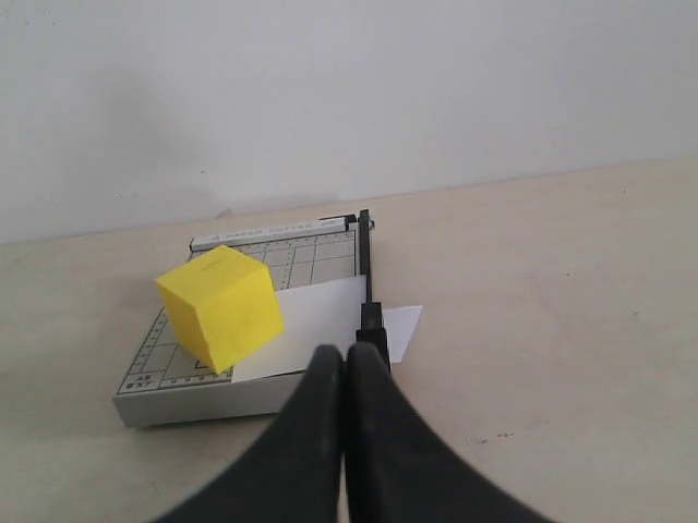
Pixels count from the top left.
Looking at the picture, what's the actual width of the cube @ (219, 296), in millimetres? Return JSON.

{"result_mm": 86}

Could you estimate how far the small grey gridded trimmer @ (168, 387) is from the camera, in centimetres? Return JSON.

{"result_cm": 38.3}

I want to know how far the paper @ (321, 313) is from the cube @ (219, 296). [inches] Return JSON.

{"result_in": 3.6}

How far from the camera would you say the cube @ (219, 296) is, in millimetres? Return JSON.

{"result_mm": 367}

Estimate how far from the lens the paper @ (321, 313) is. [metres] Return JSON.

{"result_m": 0.429}

